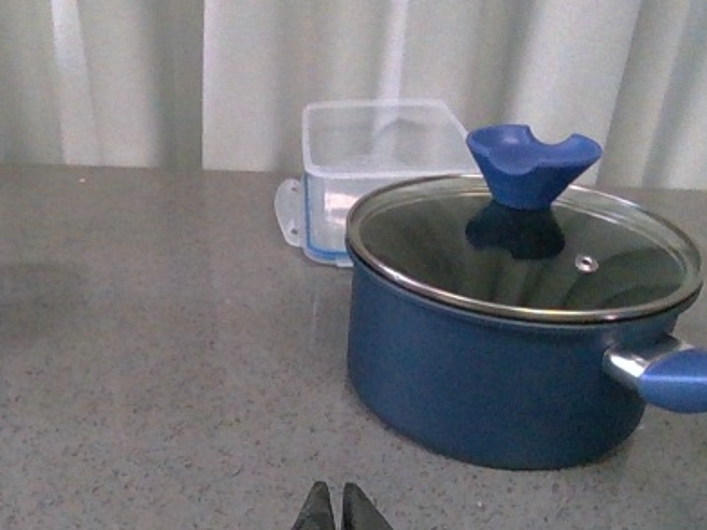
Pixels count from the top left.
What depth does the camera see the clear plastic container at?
Approximately 727 millimetres.
